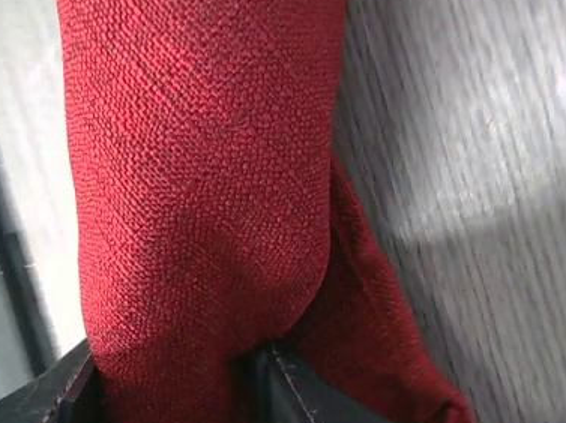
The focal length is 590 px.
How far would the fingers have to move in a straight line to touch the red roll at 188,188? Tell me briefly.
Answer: Close to 0.061 meters.
